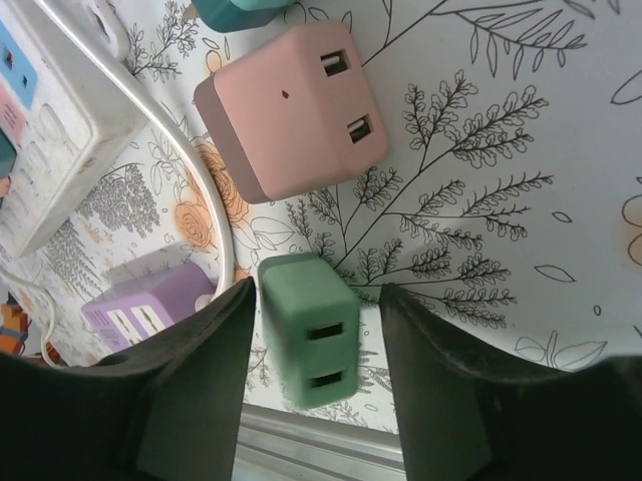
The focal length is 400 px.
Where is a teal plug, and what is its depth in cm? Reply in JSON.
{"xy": [311, 310], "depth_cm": 12.7}
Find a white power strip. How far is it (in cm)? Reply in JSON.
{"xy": [67, 120], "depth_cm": 16.3}
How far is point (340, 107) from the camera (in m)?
0.10
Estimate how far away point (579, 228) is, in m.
0.10
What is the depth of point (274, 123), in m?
0.10
